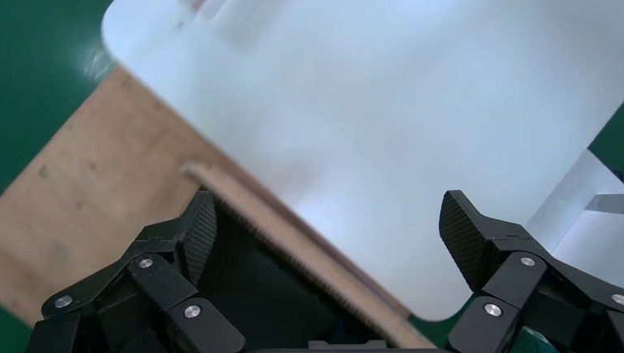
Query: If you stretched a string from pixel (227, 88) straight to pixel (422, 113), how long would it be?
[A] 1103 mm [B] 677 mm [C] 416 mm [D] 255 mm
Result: [D]
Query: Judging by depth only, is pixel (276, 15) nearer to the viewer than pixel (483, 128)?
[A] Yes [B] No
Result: [A]
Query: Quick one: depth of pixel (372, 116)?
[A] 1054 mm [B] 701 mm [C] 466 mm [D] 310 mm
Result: [C]
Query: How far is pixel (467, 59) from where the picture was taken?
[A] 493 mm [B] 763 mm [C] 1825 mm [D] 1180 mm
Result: [A]
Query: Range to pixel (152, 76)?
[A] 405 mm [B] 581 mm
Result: [A]
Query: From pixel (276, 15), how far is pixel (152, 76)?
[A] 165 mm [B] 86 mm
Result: [A]
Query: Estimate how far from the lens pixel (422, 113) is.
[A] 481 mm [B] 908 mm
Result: [A]
